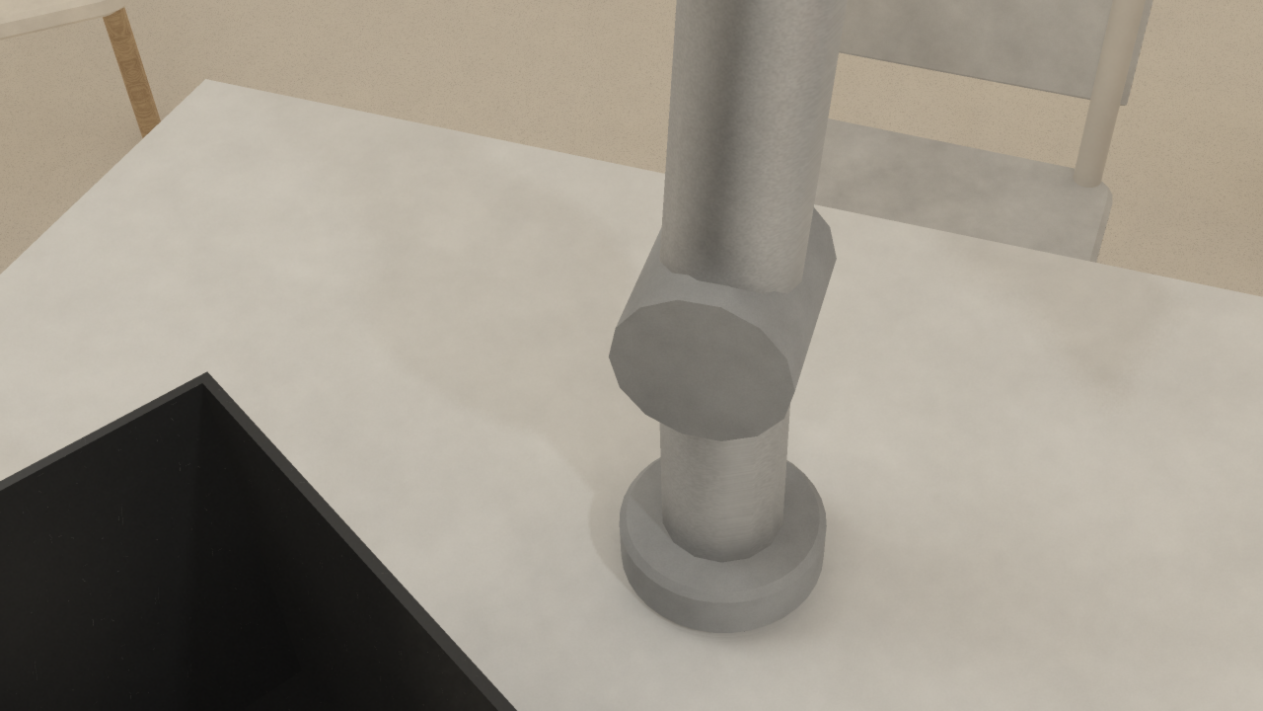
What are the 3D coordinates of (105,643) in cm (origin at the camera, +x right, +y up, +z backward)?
(-24.0, -13.1, -64.9)

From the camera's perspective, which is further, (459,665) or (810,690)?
(810,690)

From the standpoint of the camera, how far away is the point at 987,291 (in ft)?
3.15

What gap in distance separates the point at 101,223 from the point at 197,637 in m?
0.46

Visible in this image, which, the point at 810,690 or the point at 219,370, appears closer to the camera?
the point at 810,690

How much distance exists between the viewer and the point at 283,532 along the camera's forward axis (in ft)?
2.04

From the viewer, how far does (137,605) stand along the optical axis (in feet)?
2.13

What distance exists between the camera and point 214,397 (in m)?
0.60

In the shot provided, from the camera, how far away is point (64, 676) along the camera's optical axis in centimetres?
64.3

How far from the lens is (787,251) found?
62.0 centimetres

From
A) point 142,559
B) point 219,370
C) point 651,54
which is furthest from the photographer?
point 651,54

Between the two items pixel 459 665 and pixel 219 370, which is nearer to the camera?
pixel 459 665

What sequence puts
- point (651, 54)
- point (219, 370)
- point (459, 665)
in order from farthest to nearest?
point (651, 54) → point (219, 370) → point (459, 665)

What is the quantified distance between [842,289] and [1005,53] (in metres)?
0.54

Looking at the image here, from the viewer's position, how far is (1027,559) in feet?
2.62

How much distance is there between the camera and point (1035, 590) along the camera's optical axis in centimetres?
78.5

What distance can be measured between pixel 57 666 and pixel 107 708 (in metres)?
0.05

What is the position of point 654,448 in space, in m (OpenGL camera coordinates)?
(0.014, -0.057, -0.869)

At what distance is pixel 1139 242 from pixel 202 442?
1739 millimetres

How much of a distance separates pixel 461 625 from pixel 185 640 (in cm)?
15.6

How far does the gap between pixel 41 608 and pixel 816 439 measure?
45.1 cm

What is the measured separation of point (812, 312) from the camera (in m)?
0.66

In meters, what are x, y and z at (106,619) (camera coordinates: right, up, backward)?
(-0.236, -0.119, -0.641)
